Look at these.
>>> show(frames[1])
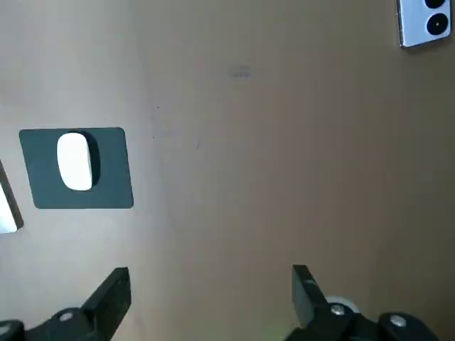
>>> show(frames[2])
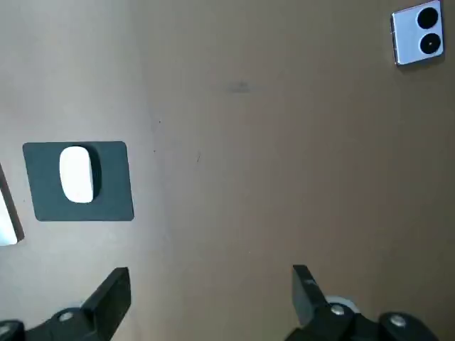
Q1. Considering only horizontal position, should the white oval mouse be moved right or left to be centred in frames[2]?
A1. right

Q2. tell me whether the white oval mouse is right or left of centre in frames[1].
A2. left

